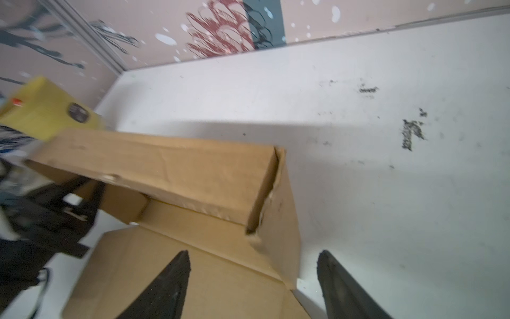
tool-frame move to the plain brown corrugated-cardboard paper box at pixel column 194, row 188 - left: 3.1 centimeters, then up: 3.0 centimeters, then forward: 1.8 centimeters
